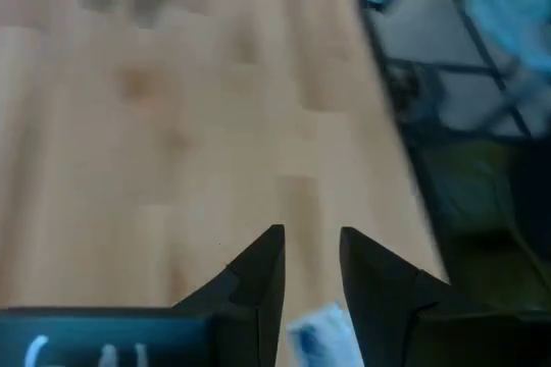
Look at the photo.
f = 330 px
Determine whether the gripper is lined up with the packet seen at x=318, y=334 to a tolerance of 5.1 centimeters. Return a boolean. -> false
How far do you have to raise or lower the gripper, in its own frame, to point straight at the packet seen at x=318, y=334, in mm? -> down by 127 millimeters
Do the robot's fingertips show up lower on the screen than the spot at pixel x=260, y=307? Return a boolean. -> false
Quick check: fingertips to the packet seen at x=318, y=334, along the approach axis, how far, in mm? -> 91 millimeters
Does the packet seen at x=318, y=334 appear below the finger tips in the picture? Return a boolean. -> true
